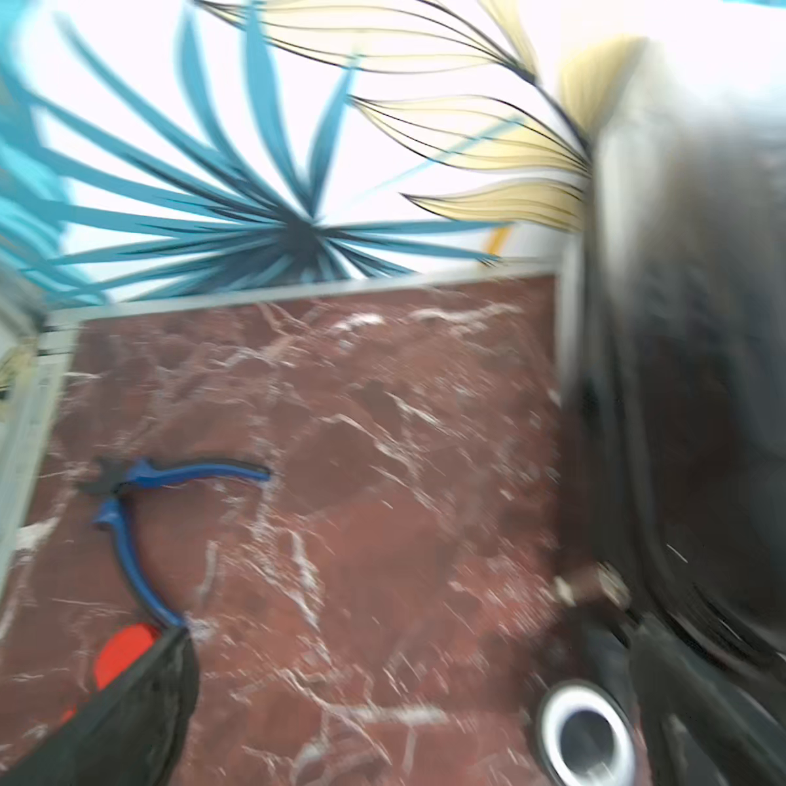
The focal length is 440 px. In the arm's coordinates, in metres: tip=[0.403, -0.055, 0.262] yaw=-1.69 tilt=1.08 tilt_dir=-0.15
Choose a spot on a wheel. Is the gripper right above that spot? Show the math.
Wheel: pixel (581, 738)
Going straight down, the gripper lands at: (389, 693)
Error right in the image ≈ 0.127 m
Error up in the image ≈ -0.023 m
Image right, in the arm's axes = (cos(yaw), sin(yaw)) = (cos(-1.69), sin(-1.69)) = (-0.119, -0.993)
Image up, in the arm's axes = (-sin(yaw), cos(yaw)) = (0.993, -0.119)
Move = error right × image right + error up × image up = 0.127 × (-0.119, -0.993) + (-0.023) × (0.993, -0.119) = (-0.038, -0.123) m
Target = tip + move = (0.403, -0.055) + (-0.038, -0.123) = (0.365, -0.178) m
Distance to move = √((-0.038)² + (-0.123)²) = 0.129 m
Lined up (within 0.02 m)? 0.129 ≥ 0.02, so no
